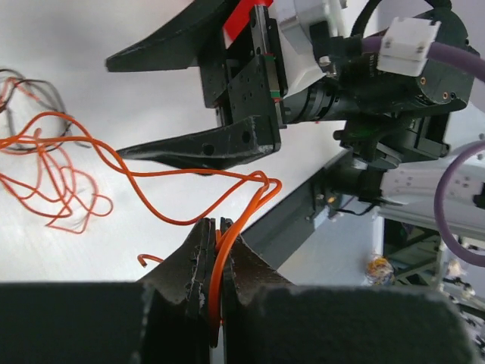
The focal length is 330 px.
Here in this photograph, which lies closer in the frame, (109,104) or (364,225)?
(109,104)

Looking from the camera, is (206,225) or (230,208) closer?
(206,225)

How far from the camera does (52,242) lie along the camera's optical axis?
11.99 inches

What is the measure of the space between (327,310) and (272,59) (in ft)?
0.61

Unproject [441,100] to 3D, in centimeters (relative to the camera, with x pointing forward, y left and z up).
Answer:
(22.1, -13.0, 5.3)

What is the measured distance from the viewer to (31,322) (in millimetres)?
29

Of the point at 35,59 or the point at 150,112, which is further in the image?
the point at 150,112

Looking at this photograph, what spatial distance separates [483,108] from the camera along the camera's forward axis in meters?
0.79

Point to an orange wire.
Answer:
(233, 230)

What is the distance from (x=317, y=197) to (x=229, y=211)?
0.28 meters

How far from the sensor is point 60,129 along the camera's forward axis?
29.2cm

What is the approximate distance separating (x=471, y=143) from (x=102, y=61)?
0.34m

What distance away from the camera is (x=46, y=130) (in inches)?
11.16

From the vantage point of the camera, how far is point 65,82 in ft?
0.95

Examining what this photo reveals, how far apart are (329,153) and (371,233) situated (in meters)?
0.43

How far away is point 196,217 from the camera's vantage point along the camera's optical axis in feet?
1.45

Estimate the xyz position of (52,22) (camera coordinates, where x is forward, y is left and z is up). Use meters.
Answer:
(0.273, 0.164, 0.138)

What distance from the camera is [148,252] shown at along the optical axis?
39.6cm

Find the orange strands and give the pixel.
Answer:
(41, 170)

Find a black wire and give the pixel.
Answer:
(41, 81)
